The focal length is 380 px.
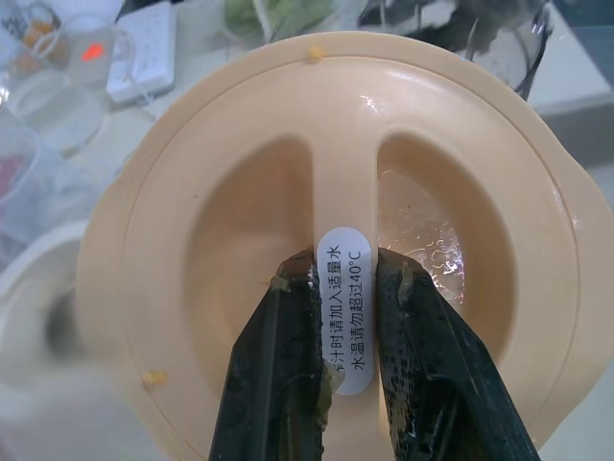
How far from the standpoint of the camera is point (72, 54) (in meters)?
0.561

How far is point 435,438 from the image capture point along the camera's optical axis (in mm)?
64

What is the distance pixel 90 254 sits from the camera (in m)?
0.101

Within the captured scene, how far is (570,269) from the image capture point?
0.096 metres

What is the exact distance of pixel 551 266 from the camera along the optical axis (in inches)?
3.78

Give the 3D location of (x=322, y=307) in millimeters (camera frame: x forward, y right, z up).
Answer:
(89, 4, -18)

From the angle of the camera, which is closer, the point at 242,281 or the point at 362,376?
the point at 362,376

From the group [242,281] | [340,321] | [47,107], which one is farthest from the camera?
[47,107]

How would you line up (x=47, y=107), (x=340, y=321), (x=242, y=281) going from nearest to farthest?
(x=340, y=321)
(x=242, y=281)
(x=47, y=107)

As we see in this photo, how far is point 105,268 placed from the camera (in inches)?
3.96

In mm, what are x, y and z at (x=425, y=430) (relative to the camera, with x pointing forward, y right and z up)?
(64, 21, -34)

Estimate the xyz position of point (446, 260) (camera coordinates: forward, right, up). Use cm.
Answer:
(11.0, 4.2, -0.8)

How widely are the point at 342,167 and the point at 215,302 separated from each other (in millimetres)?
54

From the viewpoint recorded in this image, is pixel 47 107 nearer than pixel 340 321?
No

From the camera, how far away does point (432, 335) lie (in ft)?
0.218

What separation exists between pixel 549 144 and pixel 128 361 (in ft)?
0.414

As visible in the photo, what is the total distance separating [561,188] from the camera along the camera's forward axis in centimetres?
9.8

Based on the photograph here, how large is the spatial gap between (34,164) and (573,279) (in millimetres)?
407

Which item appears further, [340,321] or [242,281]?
[242,281]

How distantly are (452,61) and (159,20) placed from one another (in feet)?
1.886

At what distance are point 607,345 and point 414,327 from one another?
0.211 feet

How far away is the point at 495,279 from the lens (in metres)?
0.101

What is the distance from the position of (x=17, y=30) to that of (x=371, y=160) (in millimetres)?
719
